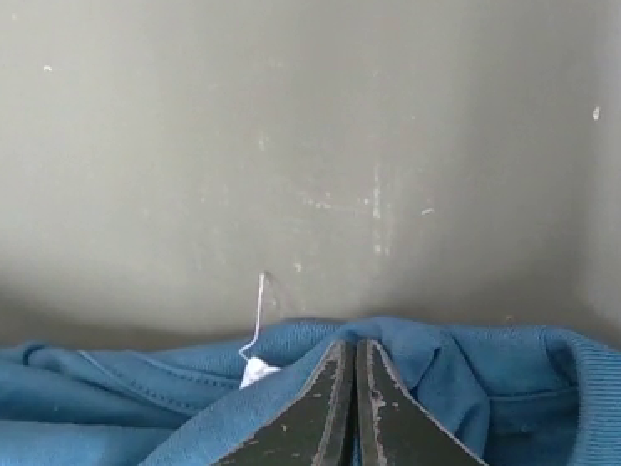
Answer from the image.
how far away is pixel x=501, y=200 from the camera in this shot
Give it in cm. 13.2
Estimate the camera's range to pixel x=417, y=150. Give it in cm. 13.8
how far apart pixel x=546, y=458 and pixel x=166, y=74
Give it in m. 0.123
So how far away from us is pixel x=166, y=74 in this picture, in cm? 16.2
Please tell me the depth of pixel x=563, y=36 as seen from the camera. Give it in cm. 11.9
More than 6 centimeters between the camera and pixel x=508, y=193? yes
